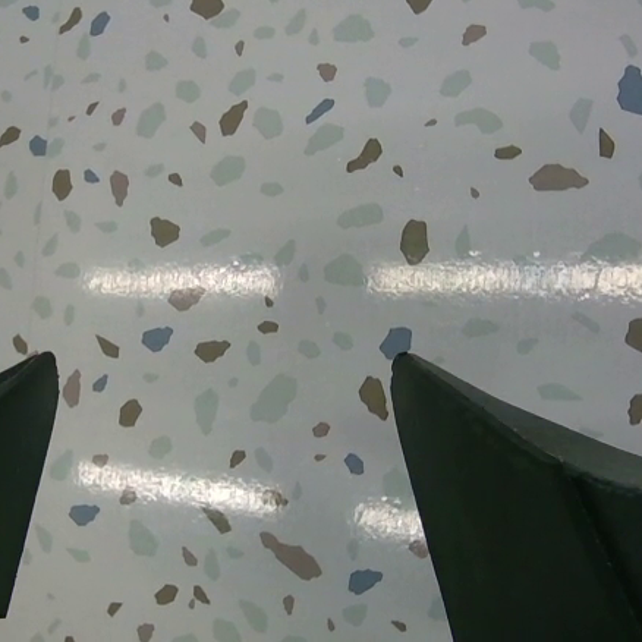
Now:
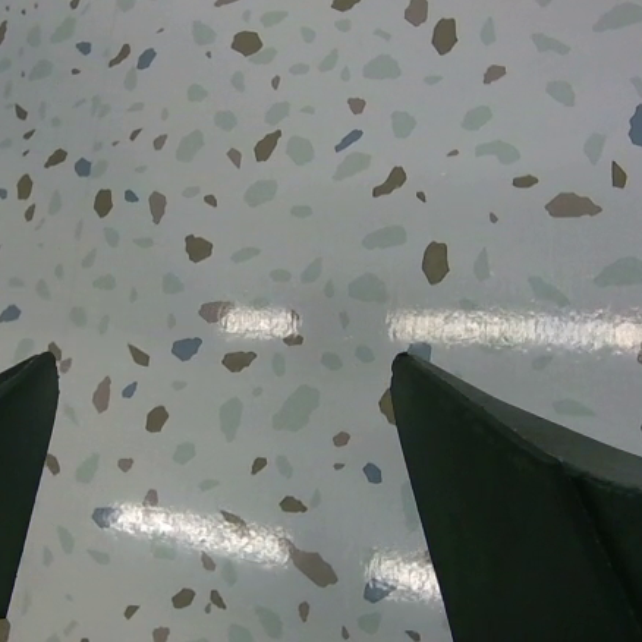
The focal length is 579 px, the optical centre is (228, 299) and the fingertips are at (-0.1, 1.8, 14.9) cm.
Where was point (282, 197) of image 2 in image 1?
[250, 174]
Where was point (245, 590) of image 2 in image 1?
[229, 584]
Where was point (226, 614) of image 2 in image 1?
[210, 609]
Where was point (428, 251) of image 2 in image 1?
[407, 230]
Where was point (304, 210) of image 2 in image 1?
[274, 187]
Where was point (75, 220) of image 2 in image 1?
[33, 204]
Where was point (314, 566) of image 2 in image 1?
[297, 559]
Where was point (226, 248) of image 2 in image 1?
[194, 230]
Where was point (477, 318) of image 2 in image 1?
[459, 300]
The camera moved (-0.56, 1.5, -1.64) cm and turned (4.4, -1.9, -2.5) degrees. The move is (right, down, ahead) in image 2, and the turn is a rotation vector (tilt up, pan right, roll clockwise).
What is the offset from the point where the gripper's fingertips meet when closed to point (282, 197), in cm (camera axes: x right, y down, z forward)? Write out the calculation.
In image 1: (250, 174)
Lens distortion: small
Without the rotation = (250, 174) rotated by (-4.4, 1.9, 2.5) degrees = (273, 221)
Parallax in y = 221 - 197 = 24 px
Pixels from centre = 221 - 299 = -78 px
Depth = (focal length * move down - pixels from centre * move ahead) / parallax = (579 * 1.5 - (-78) * (-1.64)) / 24 = (868.5 - 127.92) / 24 = 740.58 / 24 = 30.9 cm
Right of the camera = (x - centre x) * depth / focal length = (282 - 228) * 30.9 / 579 = 2.9 cm
Down from the camera = (y - centre y) * depth / focal length = (197 - 299) * 30.9 / 579 = -5.4 cm
From the fingertips = (right, down, depth) - fingertips = (2.9, -5.4, 30.9) - (-0.1, 1.8, 14.9) = (3.0, -7.2, 16.0) cm
Between the fingers? no
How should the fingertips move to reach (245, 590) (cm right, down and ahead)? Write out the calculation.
In image 1: (229, 584)
Lens distortion: small
Without the rotation = (229, 584) rotated by (-4.4, 1.9, 2.5) degrees = (235, 642)
Parallax in y = 642 - 590 = 52 px
Pixels from centre = 642 - 299 = 343 px
Depth = (focal length * move down - pixels from centre * move ahead) / parallax = (579 * 1.5 - 343 * (-1.64)) / 52 = (868.5 - (-562.52)) / 52 = 1431.02 / 52 = 27.5 cm
Right of the camera ~ 0.8 cm
Down from the camera ~ 14.0 cm
From the fingertips = (right, down, depth) - fingertips = (0.8, 14.0, 27.5) - (-0.1, 1.8, 14.9) = (0.9, 12.2, 12.6) cm
Between the fingers? no
